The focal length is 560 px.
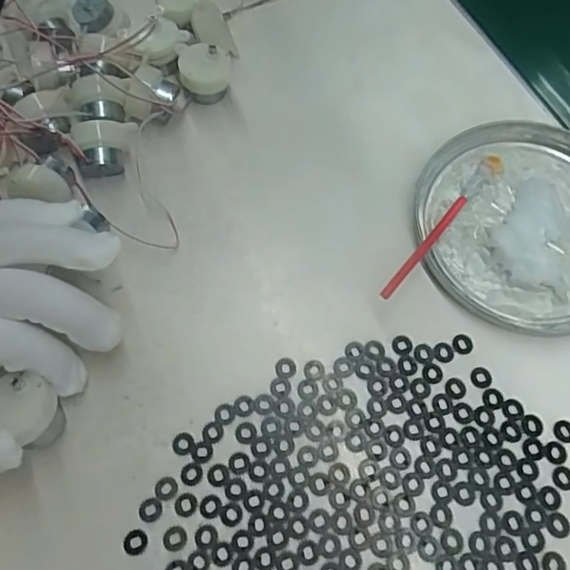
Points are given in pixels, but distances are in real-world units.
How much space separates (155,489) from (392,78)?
27.5 centimetres

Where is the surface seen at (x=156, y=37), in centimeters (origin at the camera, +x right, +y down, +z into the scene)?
(-7.9, -15.2, 33.2)

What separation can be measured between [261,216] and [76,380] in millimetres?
134

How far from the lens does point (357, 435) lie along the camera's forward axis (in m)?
0.282

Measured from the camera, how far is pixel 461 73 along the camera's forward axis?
35.1 cm

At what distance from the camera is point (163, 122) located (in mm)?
343

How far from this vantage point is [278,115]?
14.00 inches

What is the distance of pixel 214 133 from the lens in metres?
0.348

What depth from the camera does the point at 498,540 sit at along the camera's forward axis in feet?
0.872

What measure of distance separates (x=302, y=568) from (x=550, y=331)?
0.569 ft

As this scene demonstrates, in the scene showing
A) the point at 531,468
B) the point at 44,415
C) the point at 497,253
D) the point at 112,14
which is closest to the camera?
the point at 44,415

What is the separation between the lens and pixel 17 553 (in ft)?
0.852

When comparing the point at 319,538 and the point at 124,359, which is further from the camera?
the point at 124,359

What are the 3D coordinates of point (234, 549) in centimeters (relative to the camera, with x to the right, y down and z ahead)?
(-2.3, 11.9, 26.4)

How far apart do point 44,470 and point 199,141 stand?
0.202 meters

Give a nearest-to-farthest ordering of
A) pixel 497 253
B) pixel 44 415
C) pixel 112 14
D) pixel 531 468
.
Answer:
1. pixel 44 415
2. pixel 531 468
3. pixel 497 253
4. pixel 112 14

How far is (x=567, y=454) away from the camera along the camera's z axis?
279 mm

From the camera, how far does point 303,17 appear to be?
386 millimetres

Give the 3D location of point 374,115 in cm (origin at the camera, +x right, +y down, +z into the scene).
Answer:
(5.7, -10.9, 34.9)

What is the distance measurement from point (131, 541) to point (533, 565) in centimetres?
18.1

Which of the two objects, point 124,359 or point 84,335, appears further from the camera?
point 124,359

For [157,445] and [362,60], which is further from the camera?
[362,60]

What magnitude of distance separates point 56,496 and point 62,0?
29.7 centimetres
